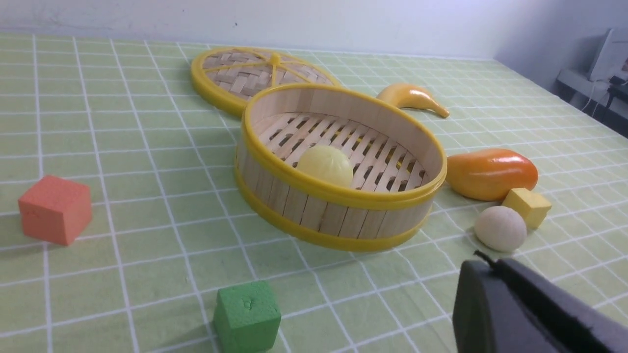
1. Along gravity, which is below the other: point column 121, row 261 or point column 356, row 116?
point column 121, row 261
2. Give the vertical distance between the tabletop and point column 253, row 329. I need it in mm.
27 mm
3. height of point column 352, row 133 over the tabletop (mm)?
28 mm
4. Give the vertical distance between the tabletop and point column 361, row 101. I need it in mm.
60 mm
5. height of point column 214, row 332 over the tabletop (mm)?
0 mm
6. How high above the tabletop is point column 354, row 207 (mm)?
54 mm
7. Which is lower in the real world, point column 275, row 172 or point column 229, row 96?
point column 229, row 96
